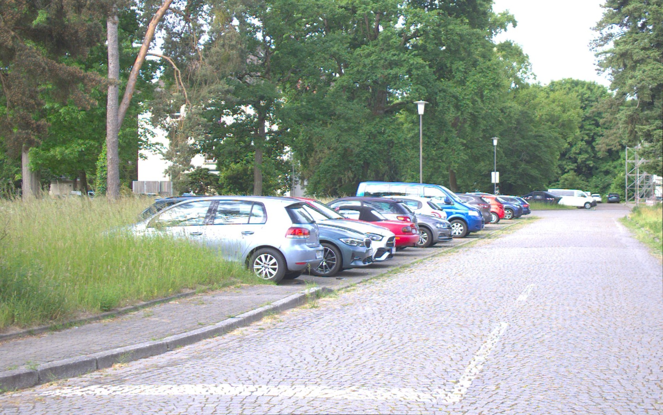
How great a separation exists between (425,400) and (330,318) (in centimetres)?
619

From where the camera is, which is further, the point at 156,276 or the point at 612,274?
the point at 612,274

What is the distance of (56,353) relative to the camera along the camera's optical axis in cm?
1116

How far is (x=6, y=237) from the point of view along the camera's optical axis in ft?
41.2

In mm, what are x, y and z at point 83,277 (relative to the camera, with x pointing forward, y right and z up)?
(14239, -2964, -883)

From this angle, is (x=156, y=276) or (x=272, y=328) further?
(x=156, y=276)

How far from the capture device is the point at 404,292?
61.7 ft

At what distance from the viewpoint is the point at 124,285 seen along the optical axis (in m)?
14.8

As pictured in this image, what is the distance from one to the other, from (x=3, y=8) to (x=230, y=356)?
10.3 metres

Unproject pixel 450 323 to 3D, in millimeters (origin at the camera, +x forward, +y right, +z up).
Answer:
(14295, 1468, -1437)

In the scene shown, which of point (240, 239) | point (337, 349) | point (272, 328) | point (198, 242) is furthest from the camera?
point (240, 239)

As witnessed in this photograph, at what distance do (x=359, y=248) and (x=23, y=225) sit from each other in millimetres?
9254

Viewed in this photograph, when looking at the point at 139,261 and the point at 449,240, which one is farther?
the point at 449,240

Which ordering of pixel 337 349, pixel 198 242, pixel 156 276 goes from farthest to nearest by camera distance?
1. pixel 198 242
2. pixel 156 276
3. pixel 337 349

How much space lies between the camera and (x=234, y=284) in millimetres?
17726

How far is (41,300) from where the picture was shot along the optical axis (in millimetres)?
12639

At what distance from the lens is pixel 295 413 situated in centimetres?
834

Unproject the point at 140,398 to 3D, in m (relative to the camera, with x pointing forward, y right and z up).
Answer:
(9.25, -1.48, -1.51)

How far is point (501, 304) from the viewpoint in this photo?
1653cm

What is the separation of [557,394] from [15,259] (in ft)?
20.0

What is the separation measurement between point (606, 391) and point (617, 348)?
2.81 meters

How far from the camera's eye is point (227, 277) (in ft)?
58.3

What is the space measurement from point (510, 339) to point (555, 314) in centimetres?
292
